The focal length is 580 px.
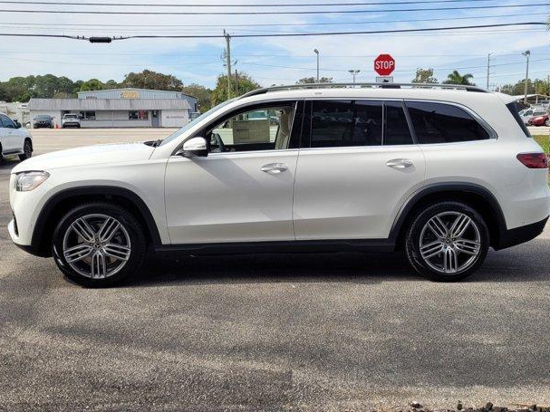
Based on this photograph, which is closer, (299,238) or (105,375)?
(105,375)

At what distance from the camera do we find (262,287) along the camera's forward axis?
5.45 meters

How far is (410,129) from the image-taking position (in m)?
5.53

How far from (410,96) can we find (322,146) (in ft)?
3.28

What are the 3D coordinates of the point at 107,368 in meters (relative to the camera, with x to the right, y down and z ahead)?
(-1.09, 1.06, 3.77)

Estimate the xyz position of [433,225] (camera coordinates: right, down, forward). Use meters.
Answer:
(1.51, 0.18, 5.50)

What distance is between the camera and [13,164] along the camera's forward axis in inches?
761

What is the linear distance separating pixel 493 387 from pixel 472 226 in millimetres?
2250

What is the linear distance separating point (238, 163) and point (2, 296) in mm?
2447

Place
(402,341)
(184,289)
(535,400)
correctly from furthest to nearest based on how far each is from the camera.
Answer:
(184,289) > (402,341) > (535,400)

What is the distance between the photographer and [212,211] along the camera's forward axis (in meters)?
5.32

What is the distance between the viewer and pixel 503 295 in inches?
204

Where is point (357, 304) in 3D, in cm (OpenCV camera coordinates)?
(71, 85, 495)

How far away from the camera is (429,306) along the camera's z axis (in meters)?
4.90

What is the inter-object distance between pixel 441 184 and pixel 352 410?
2784 mm

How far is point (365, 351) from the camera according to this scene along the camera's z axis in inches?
157

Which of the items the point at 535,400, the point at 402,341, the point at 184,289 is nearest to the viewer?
the point at 535,400

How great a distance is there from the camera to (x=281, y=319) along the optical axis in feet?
15.2

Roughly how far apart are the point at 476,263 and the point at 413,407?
2.62 metres

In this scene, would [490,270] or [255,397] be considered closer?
[255,397]

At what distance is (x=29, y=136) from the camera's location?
20.3m

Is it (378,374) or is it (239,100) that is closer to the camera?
(378,374)

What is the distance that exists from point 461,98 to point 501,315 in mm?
2131
